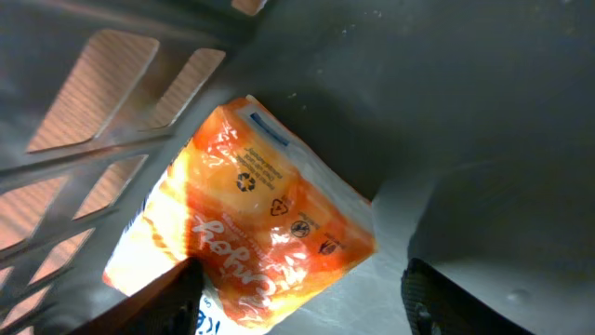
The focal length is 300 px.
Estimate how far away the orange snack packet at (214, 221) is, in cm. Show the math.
Real size: about 5.0 cm
Edge pixels: (163, 175), (304, 302)
Apparent size = sqrt((304 - 163)^2 + (302 - 175)^2) = 190 px
Depth = focal length * real size / apparent size = 300 * 5.0 / 190 = 7.9 cm
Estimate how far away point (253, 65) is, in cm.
8.7
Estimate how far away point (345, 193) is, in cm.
8.7
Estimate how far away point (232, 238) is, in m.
0.078
